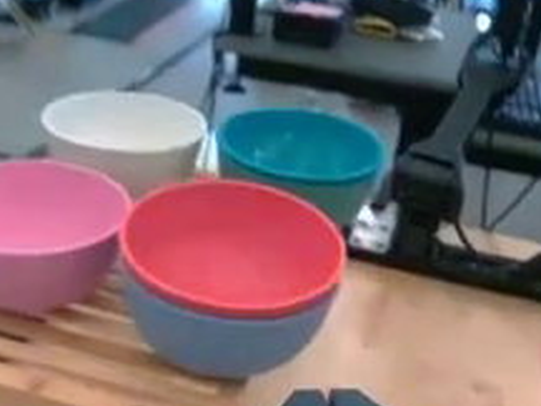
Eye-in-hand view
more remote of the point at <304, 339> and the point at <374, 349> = point at <374, 349>
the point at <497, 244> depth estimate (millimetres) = 1139
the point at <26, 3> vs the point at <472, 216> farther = point at <26, 3>
